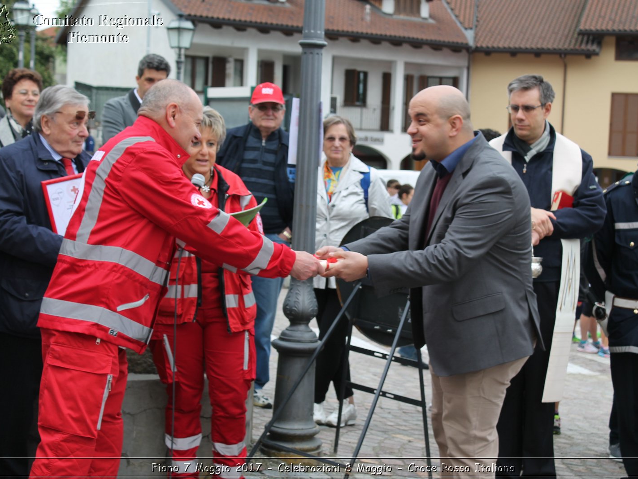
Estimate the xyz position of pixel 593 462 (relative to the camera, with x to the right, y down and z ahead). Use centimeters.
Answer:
(210, 171, 607)

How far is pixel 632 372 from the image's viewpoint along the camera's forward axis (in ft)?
17.7

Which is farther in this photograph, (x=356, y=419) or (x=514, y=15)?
(x=514, y=15)

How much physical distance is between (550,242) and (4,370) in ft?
11.1

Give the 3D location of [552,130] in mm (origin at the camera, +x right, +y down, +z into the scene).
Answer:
(1556, -727, 5288)

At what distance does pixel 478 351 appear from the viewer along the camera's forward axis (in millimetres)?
3859

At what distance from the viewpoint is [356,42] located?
3732 centimetres

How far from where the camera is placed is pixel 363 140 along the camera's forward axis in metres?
39.3

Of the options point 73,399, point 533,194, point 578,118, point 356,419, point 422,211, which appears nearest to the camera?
point 73,399

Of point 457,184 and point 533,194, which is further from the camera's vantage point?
point 533,194

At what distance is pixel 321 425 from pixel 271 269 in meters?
2.64

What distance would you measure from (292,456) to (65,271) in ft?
7.86

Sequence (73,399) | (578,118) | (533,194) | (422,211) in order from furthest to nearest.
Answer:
(578,118) > (533,194) > (422,211) > (73,399)

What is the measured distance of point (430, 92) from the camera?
4072mm

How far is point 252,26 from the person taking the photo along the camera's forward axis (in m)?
33.8

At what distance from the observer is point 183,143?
4.02 meters

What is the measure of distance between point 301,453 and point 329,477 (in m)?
0.25

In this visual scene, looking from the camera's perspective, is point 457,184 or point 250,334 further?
point 250,334

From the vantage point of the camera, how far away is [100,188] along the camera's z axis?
147 inches

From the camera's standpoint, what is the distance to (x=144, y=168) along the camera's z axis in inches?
147

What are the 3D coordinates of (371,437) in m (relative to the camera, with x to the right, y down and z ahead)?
(0.41, 1.56, 6.27)

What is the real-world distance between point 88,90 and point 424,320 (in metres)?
16.8

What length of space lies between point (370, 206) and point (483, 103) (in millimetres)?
34230
